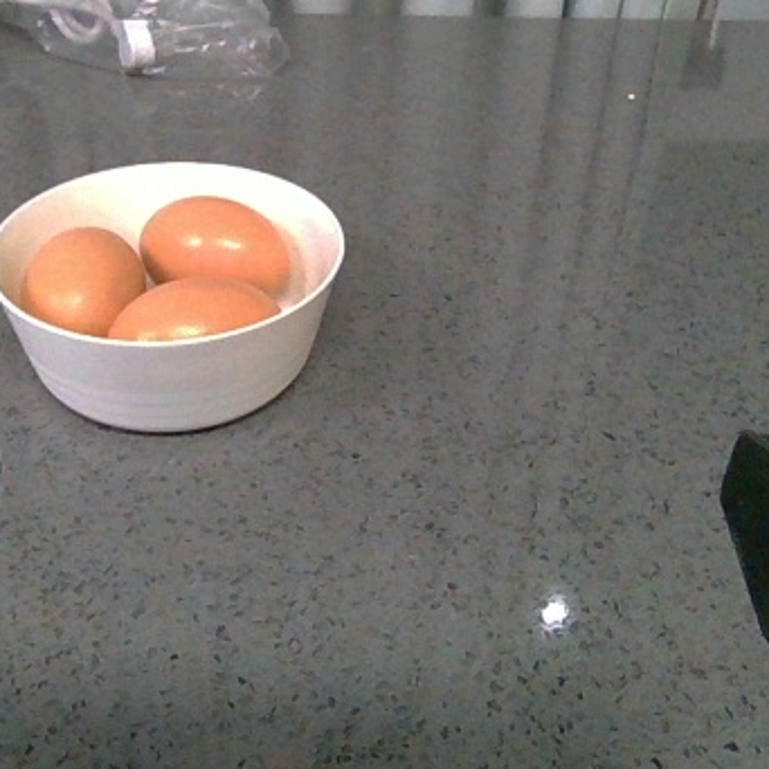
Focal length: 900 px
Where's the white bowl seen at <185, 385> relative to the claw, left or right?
From what I can see, left.

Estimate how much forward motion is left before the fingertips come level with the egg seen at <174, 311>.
15.1 cm more.

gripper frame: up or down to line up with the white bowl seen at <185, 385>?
Move the gripper down.

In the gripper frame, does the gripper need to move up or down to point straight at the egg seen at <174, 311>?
The gripper should go down.

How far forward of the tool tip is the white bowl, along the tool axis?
13.4 cm along the approach axis.

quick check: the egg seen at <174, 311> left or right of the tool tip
Left, as far as I can tell.

